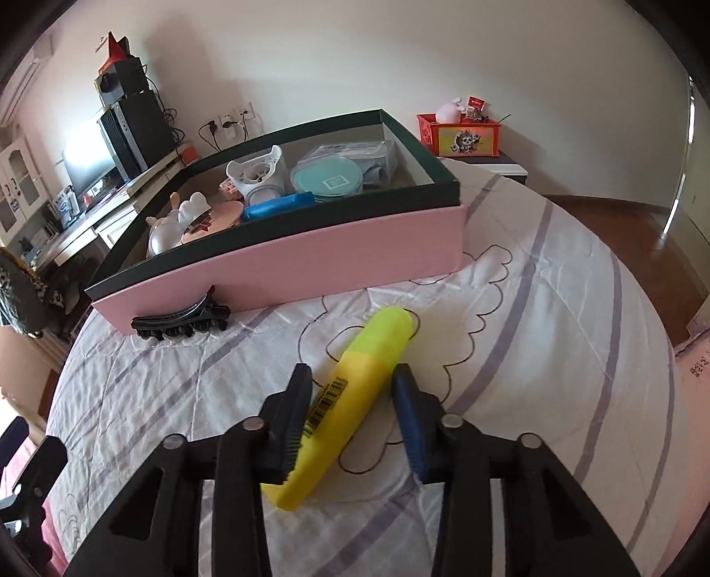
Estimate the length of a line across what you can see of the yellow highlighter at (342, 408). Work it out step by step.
Real span ≈ 2.1 cm
Edge pixels: (318, 394), (362, 421)
Apparent span = √((362 − 318)² + (421 − 394)²) = 52 px
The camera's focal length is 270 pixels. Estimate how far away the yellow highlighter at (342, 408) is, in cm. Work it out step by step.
Distance from the camera = focal length × real span ÷ apparent span = 270 × 2.1 ÷ 52 = 10.9 cm
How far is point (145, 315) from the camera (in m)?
0.166
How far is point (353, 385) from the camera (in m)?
0.105
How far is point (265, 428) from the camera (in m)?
0.075
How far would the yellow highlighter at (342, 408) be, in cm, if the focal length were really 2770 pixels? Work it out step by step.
Distance from the camera = focal length × real span ÷ apparent span = 2770 × 2.1 ÷ 52 = 111.9 cm
